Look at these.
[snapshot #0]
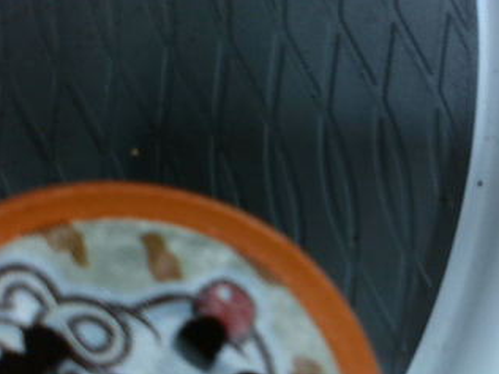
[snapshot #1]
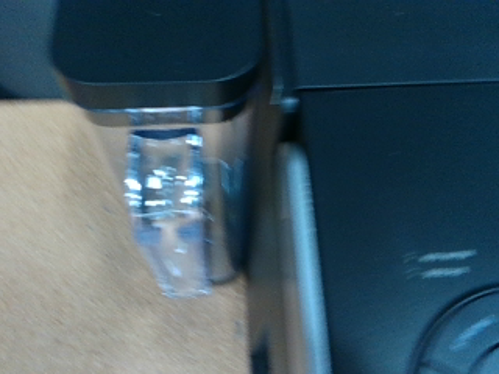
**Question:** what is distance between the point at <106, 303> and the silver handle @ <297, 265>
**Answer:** roughly 33.0 cm

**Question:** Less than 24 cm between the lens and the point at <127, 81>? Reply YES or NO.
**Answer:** YES

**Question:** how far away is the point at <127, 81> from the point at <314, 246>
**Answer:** roughly 8.6 cm

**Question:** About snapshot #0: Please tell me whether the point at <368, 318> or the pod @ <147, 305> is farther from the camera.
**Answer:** the point at <368, 318>

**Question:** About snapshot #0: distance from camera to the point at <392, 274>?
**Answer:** roughly 8.9 cm

